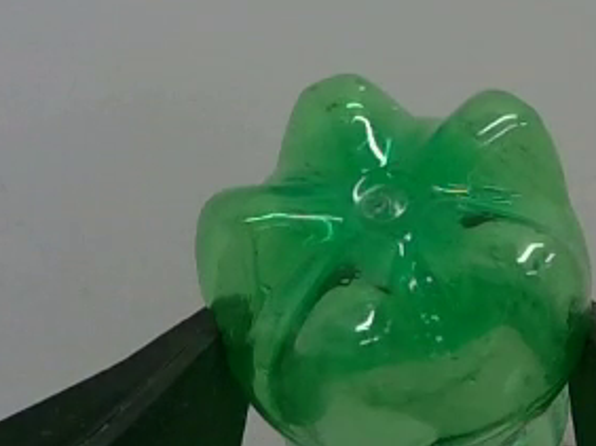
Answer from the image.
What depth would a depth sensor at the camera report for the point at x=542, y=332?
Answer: 0.134 meters
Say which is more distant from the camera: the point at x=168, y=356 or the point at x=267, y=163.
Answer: the point at x=267, y=163
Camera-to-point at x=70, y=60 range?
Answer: 0.359 meters
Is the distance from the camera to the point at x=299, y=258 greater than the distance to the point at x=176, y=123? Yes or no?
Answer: no
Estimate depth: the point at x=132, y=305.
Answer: 0.407 meters
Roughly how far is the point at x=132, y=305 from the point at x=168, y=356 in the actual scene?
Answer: 0.295 meters
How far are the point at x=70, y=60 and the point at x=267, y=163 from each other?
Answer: 0.093 meters
